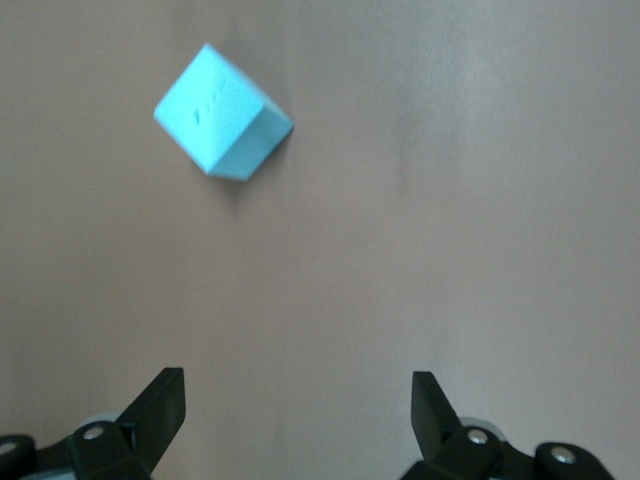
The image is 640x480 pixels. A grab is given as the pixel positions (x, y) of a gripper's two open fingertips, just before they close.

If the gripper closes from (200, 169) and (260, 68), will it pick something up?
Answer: Yes

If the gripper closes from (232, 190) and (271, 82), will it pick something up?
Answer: Yes

